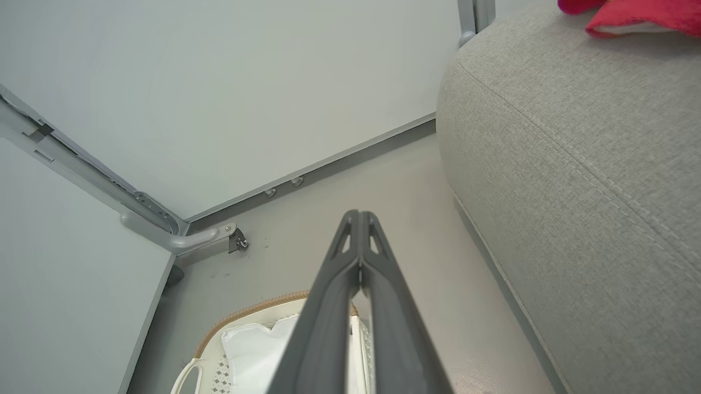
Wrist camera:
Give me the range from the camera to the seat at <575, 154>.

19.0 cm

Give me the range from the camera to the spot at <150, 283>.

66.5 cm

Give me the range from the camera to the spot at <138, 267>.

64.9 cm

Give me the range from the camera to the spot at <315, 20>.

53.0 cm

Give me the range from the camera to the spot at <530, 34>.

27.0 cm

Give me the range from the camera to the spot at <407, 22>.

55.2 cm

